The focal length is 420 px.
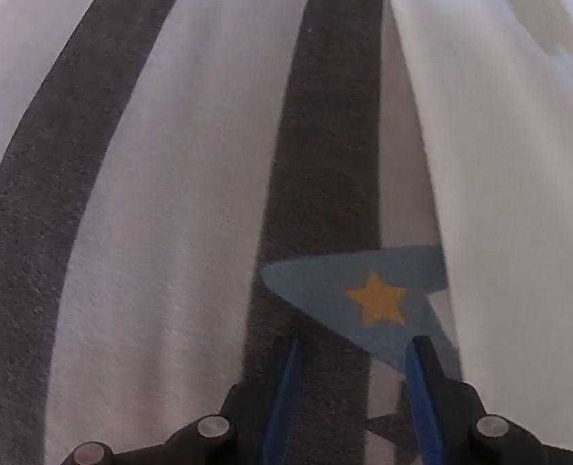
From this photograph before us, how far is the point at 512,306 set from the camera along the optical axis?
13.6 cm

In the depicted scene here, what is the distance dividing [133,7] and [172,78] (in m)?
0.054

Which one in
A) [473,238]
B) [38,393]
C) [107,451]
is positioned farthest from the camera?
[473,238]

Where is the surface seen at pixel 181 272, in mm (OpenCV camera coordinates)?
(-33, 12, 128)

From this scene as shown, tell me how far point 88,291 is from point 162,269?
0.083 ft

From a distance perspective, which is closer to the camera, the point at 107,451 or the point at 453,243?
the point at 107,451

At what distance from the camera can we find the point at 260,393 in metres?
0.093

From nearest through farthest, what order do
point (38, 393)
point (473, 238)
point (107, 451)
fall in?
1. point (107, 451)
2. point (38, 393)
3. point (473, 238)

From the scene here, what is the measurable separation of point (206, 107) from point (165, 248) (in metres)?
0.057

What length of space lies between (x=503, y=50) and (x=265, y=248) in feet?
0.521

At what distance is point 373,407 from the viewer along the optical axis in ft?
0.395

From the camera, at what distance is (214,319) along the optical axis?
4.87 inches

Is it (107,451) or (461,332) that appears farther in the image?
(461,332)

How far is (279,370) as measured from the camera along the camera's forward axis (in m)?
0.101

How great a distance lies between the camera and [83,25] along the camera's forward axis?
159 mm

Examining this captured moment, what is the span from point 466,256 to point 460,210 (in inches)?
0.73

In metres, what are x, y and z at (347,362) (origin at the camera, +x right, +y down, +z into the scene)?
(0.018, 0.041, 0.125)

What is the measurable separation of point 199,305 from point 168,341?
1.5 cm

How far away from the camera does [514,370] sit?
12.7cm

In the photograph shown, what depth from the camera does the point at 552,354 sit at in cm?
12.9

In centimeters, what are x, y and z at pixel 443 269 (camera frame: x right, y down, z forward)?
(5.6, 1.3, 14.4)

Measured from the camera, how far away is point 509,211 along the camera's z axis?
0.150 metres

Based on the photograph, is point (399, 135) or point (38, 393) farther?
point (399, 135)
